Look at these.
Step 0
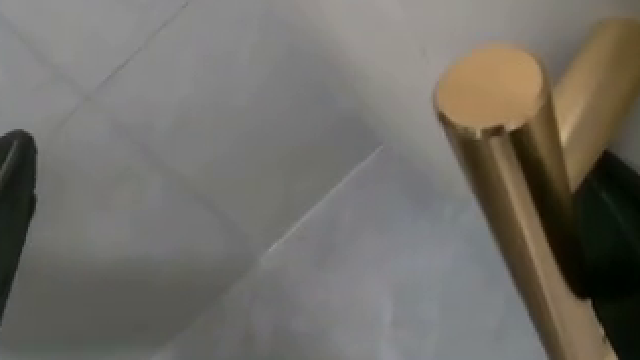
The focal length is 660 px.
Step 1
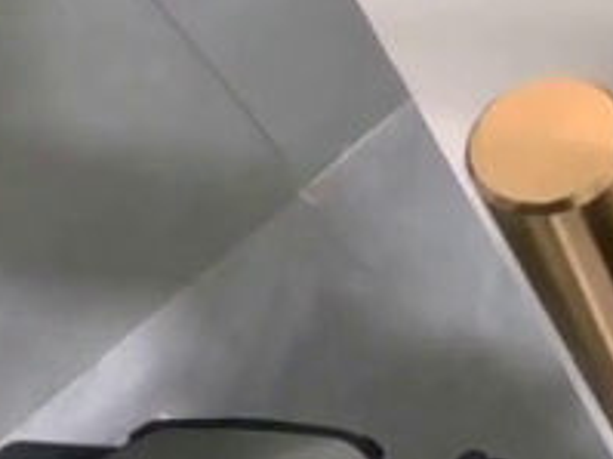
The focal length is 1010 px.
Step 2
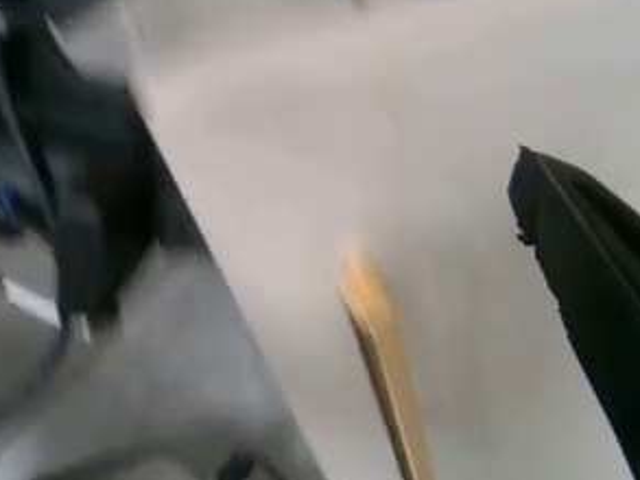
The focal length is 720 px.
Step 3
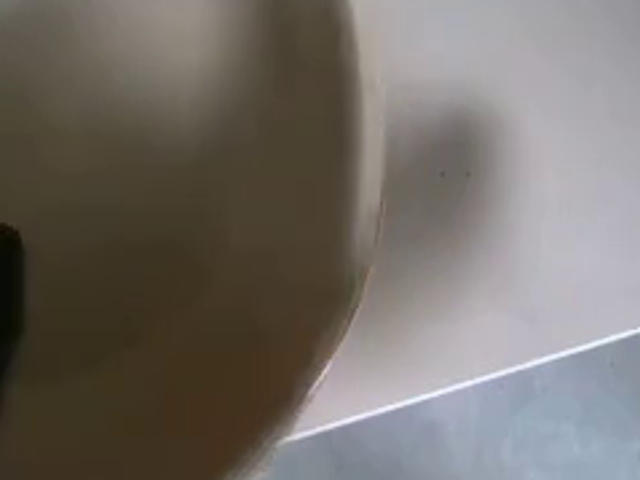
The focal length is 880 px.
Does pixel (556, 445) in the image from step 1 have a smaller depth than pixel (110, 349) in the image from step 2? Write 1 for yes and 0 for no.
1
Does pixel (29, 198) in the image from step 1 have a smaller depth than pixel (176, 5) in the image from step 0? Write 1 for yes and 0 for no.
0
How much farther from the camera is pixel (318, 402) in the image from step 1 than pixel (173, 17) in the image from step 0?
30.9 cm.
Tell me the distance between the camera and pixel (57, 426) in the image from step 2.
About 98.3 cm.
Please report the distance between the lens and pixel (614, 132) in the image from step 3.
About 19.1 cm.
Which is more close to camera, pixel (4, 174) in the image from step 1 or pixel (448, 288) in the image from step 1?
Pixel (4, 174) in the image from step 1.
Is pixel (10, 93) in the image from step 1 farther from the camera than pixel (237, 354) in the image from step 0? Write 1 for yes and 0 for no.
0
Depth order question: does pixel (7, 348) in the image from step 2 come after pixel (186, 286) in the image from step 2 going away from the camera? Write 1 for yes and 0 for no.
0
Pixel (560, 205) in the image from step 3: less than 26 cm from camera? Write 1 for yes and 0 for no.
1
